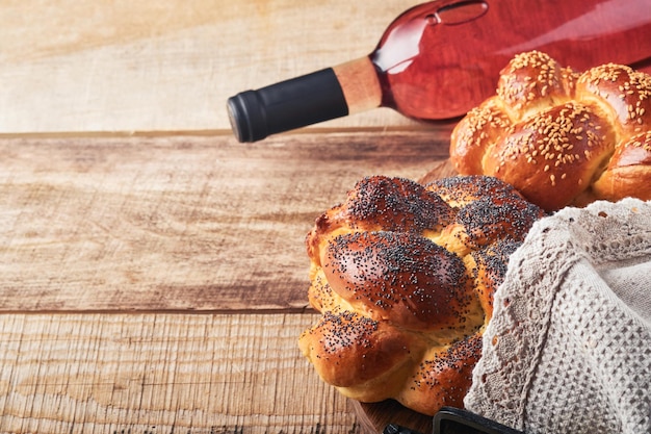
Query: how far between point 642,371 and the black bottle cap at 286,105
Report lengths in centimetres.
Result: Looks like 29.1 centimetres.
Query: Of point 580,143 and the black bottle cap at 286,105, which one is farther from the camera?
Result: The farther one is the black bottle cap at 286,105.
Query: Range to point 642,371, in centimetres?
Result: 55.5 centimetres.
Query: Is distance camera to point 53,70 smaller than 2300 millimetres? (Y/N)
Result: Y
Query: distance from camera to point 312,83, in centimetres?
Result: Maybe 78.2 centimetres.
